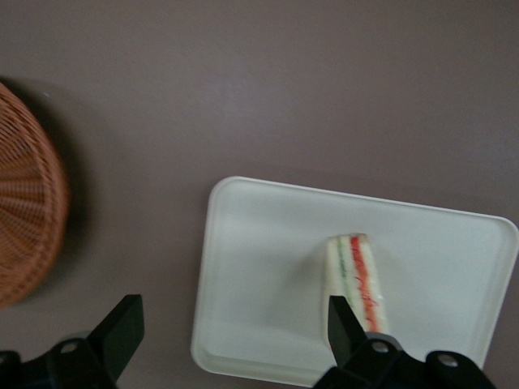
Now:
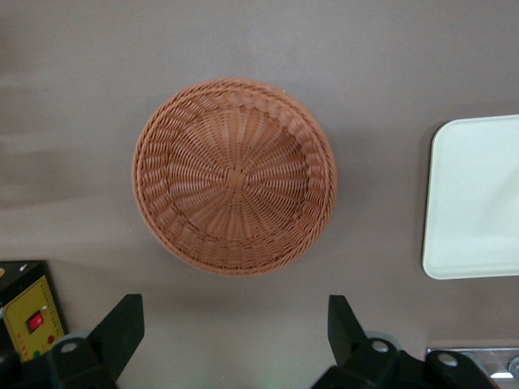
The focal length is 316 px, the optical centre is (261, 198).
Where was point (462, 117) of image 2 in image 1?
[251, 176]
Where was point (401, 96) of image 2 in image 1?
[181, 134]
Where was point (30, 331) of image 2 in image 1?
out of view
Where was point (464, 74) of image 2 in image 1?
[255, 126]
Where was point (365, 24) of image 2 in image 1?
[146, 41]
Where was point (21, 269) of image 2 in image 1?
out of view
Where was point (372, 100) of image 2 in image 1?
[148, 130]
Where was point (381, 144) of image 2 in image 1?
[154, 186]
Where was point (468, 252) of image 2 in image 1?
[251, 344]
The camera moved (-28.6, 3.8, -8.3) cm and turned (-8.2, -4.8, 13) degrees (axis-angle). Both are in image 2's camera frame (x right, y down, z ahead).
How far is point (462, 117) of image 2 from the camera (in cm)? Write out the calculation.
In image 1: (251, 176)
Lens distortion: small
Without the rotation = (251, 176) rotated by (8.2, 4.8, -13) degrees = (267, 130)
Parallax in x = 267 − 462 = -195 px
Pixels from centre = 267 − 261 = 6 px
Depth = (focal length × move right − pixels from centre × move ahead) / parallax = (316 × (-28.6) − 6 × (-8.3)) / (-195) = (-9037.6 − (-49.8)) / (-195) = -8987.8 / (-195) = 46.1 cm
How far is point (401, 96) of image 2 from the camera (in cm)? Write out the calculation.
In image 1: (181, 134)
Lens distortion: small
Without the rotation = (181, 134) rotated by (8.2, 4.8, -13) degrees = (189, 105)
Parallax in x = 189 − 401 = -212 px
Pixels from centre = 189 − 261 = -72 px
Depth = (focal length × move right − pixels from centre × move ahead) / parallax = (316 × (-28.6) − (-72) × (-8.3)) / (-212) = (-9037.6 − 597.6) / (-212) = -9635.2 / (-212) = 45.4 cm
